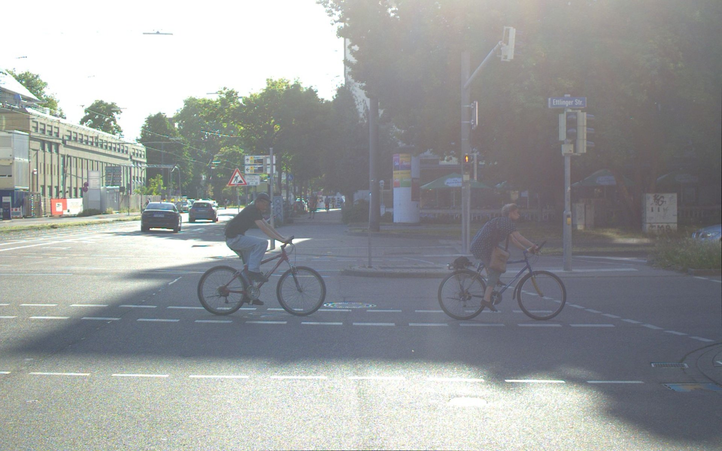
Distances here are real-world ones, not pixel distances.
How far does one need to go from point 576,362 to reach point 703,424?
3.53m

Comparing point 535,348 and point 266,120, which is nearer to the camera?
point 535,348

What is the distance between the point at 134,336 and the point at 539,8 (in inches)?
1318

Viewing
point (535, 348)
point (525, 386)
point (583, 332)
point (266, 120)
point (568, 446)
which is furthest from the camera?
point (266, 120)

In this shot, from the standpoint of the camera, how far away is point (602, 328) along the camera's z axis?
640 inches

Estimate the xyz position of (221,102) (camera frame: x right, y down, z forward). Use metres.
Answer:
(-8.39, -7.20, 78.79)

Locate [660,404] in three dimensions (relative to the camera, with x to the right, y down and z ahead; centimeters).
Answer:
(243, 147, 1039)

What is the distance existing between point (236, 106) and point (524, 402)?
6905 cm

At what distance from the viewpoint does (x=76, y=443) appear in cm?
826

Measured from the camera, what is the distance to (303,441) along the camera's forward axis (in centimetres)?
846

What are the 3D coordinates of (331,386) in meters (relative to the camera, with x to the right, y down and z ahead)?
(-0.23, 1.40, 10.98)

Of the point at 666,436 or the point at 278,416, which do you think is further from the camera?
the point at 278,416

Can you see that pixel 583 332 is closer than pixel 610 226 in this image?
Yes

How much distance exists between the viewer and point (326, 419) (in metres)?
9.35

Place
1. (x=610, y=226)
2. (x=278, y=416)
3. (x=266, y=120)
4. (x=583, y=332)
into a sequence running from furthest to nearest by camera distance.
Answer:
(x=266, y=120)
(x=610, y=226)
(x=583, y=332)
(x=278, y=416)

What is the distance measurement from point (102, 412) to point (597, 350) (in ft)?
21.2

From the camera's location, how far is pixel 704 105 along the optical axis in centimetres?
4386

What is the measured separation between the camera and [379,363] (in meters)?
12.6

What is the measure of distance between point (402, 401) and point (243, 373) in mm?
2085

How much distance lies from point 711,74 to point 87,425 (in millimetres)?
36051

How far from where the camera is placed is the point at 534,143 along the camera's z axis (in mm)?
47690

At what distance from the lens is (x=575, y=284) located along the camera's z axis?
74.9 feet

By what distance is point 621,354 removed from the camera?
13.8m
